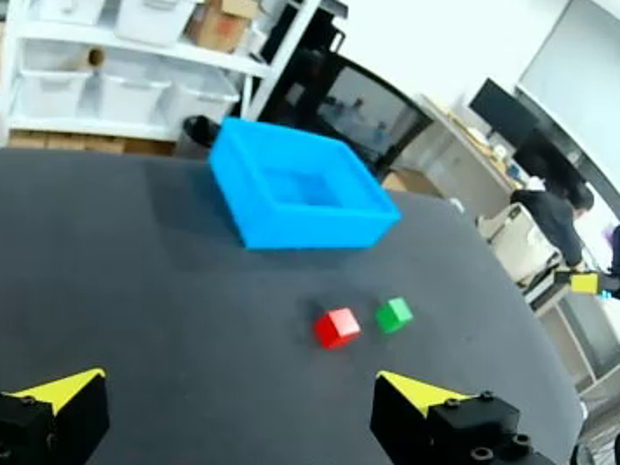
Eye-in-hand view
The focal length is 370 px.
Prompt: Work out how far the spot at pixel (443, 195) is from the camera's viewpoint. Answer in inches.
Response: roughly 133.6 inches

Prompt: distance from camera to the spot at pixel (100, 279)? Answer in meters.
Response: roughly 0.269 meters

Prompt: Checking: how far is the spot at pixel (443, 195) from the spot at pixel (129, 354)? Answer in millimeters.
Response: roughly 3489 millimeters

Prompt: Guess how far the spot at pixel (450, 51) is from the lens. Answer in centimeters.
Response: roughly 248.9 centimeters

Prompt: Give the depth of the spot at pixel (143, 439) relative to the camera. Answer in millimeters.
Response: roughly 205 millimeters

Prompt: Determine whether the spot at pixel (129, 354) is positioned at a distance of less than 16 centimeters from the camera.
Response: no

